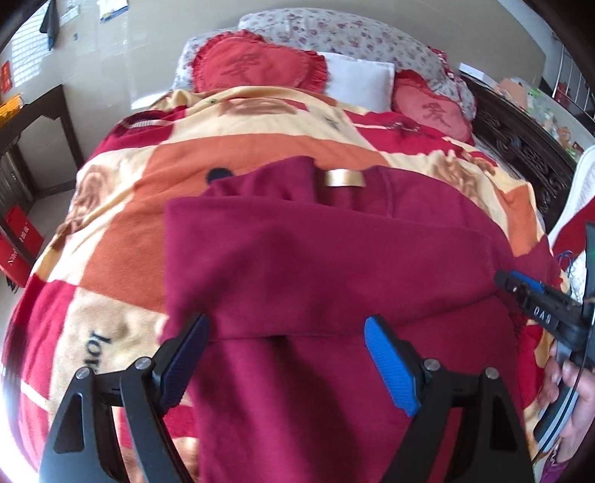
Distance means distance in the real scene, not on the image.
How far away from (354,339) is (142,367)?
0.158m

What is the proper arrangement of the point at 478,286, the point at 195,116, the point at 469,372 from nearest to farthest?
the point at 469,372
the point at 478,286
the point at 195,116

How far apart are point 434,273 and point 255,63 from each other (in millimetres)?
709

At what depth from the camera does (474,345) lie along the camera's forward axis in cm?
17.1

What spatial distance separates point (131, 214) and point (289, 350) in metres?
0.218

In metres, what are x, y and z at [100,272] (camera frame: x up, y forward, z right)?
(-0.027, 0.164, -0.191)

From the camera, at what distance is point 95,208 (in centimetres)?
23.4

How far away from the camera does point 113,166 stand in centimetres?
24.6

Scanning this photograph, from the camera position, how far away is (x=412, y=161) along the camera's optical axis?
30.2 centimetres

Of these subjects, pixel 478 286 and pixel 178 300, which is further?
pixel 478 286

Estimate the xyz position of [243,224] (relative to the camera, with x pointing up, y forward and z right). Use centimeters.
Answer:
(1.5, 19.7, -4.7)

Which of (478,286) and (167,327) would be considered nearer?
(167,327)

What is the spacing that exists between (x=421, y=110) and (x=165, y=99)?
82.1 centimetres

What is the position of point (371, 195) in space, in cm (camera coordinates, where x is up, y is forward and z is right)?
(5.3, 25.4, 8.5)

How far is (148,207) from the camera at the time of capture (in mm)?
219

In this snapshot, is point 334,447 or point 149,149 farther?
point 149,149

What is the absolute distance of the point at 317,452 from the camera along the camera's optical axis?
10.7cm

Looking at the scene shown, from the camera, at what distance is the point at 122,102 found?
0.859 m

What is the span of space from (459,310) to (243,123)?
365 mm

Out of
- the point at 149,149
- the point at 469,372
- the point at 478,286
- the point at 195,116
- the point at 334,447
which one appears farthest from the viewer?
the point at 195,116

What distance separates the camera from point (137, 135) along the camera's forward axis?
0.940 ft

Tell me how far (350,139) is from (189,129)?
25.3 cm

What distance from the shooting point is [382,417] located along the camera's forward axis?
133 mm
